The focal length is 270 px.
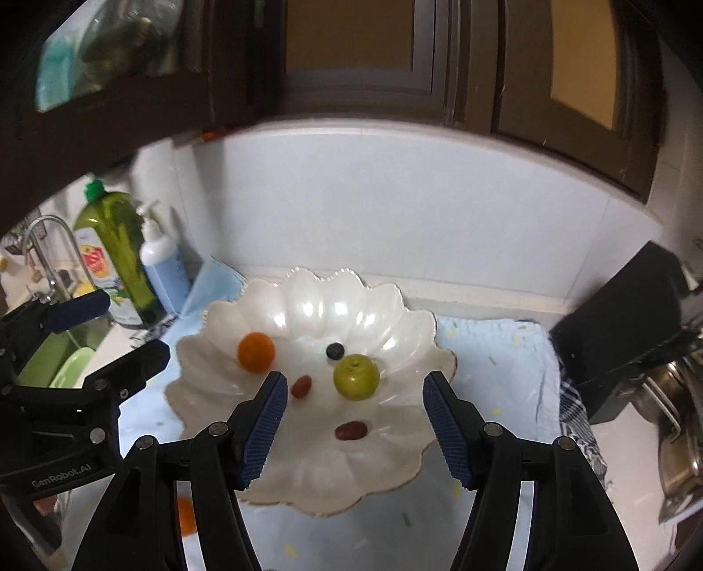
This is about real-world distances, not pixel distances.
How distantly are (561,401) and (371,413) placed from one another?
258 mm

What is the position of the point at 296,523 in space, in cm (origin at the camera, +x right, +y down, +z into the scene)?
(-5.2, 19.8, 17.9)

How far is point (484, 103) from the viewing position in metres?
0.244

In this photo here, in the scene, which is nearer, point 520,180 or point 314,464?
point 314,464

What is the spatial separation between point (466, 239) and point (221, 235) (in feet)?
1.088

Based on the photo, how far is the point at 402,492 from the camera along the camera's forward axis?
0.675ft

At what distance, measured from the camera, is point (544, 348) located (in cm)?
29.6

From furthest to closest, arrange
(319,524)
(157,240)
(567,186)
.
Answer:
(157,240), (567,186), (319,524)

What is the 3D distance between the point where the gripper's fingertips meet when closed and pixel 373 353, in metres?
0.190

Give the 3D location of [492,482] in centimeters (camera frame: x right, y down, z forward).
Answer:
(3.6, 4.7, 5.3)

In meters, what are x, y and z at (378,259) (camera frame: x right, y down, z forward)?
(0.029, -0.055, 0.348)

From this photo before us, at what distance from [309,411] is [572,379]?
13.72 inches

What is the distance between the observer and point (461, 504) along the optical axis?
0.190 meters

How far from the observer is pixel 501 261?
1.058 feet

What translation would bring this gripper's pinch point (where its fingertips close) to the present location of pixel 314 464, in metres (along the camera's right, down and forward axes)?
(-0.039, 0.115, 0.089)

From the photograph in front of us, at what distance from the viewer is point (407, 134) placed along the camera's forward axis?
0.240m

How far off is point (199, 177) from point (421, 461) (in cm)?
39.7

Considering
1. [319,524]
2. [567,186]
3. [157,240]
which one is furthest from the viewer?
[157,240]

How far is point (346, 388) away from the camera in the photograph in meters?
0.258

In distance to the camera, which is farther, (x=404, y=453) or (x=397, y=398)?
(x=397, y=398)

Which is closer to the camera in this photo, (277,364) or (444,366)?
(444,366)

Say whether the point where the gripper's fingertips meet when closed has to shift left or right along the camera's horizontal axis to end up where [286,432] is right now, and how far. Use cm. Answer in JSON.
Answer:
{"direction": "left", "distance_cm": 7.0}

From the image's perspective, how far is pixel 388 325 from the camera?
0.320 metres

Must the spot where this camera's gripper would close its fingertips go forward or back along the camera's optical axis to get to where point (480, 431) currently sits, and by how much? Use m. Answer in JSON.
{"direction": "back", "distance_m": 0.055}

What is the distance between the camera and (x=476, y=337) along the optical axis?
343mm

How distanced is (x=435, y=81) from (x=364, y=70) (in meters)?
0.107

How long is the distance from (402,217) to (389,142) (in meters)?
0.091
